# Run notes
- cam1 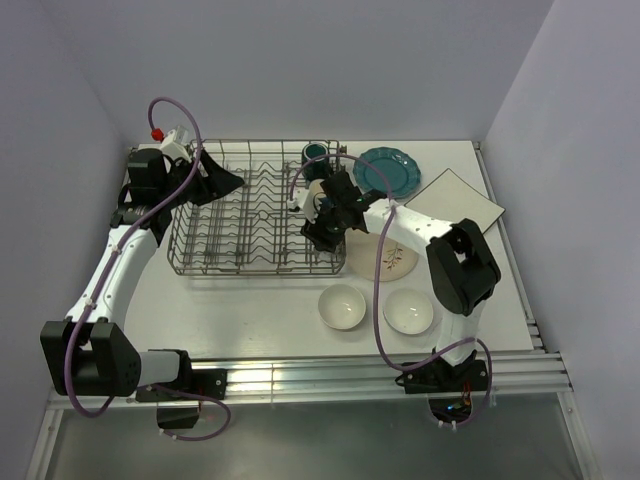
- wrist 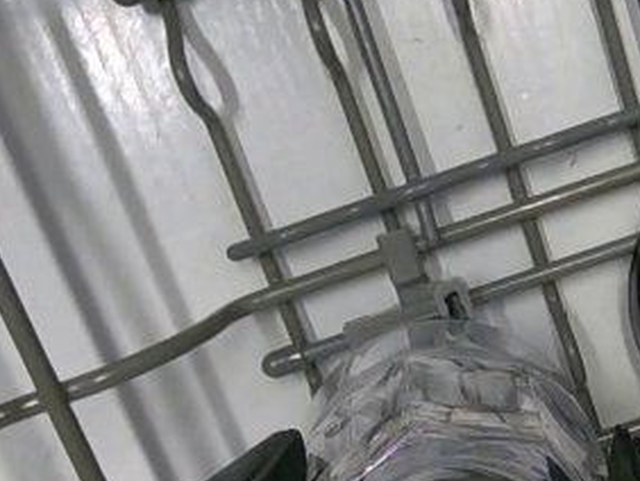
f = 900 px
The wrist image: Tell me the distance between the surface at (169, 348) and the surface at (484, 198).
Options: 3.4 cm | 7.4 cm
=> 7.4 cm
